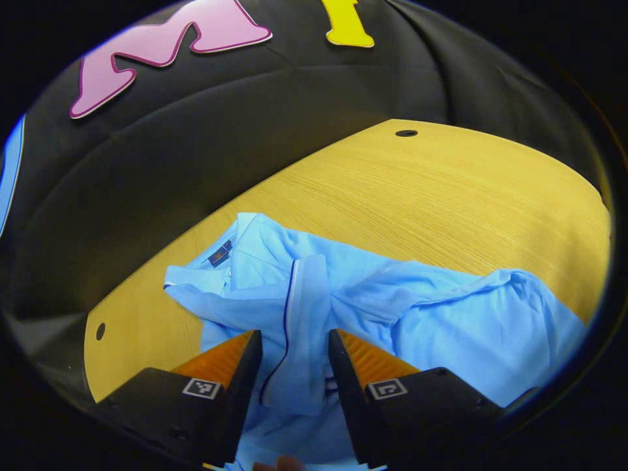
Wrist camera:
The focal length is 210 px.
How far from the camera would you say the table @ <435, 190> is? 221 mm
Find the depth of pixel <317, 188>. 305 mm
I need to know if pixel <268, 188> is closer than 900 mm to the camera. yep
